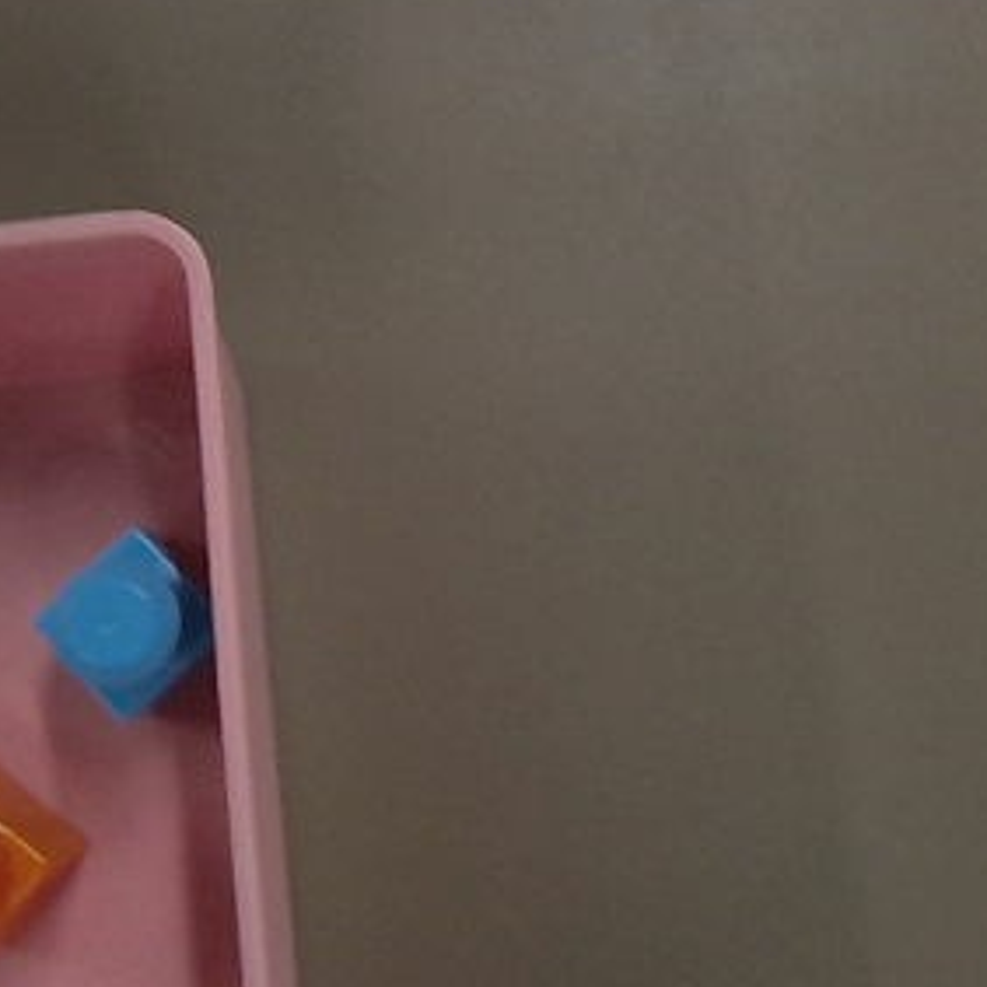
### Quick one: is the small blue brick at (131, 624) under 4cm wide?
A. Yes B. No
A

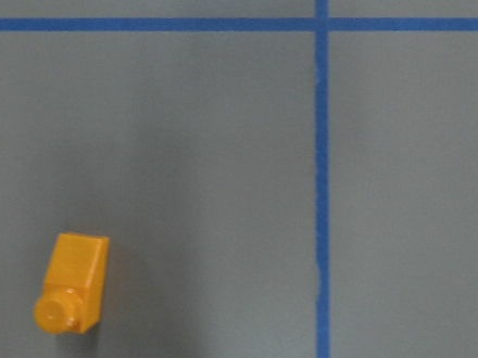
### Quick one: is the small orange studded plastic brick at (68, 305) under 1.6cm wide?
A. Yes B. No
B

